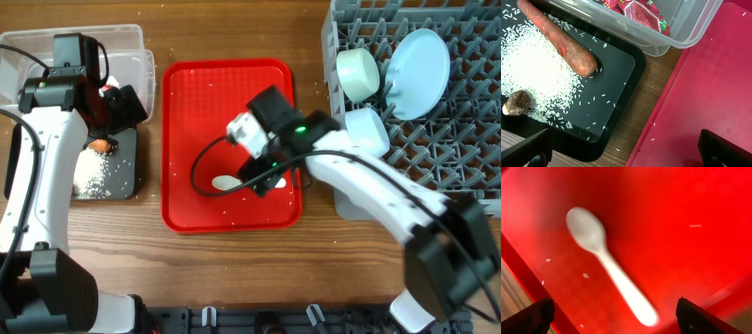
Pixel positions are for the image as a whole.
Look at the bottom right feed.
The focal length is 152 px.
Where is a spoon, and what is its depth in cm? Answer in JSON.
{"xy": [606, 267], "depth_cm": 17.2}
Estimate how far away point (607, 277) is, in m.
0.178
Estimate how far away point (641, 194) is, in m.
0.163
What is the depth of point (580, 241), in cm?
17.1
